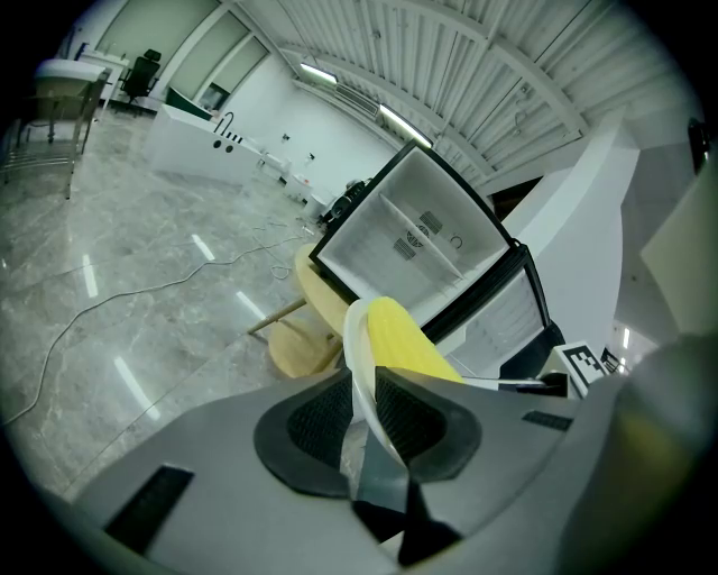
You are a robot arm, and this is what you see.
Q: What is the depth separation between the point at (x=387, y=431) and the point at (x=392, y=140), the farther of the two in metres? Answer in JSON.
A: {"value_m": 3.09}
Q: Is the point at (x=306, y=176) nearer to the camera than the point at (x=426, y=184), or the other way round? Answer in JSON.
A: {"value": "point at (x=426, y=184)"}
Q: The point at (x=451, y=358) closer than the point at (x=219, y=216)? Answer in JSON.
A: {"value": true}
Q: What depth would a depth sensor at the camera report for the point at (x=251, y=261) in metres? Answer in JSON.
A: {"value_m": 1.31}
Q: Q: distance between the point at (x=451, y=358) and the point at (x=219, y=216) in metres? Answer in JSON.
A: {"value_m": 2.12}
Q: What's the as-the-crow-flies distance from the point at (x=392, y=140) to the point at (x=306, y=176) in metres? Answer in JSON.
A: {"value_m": 2.18}
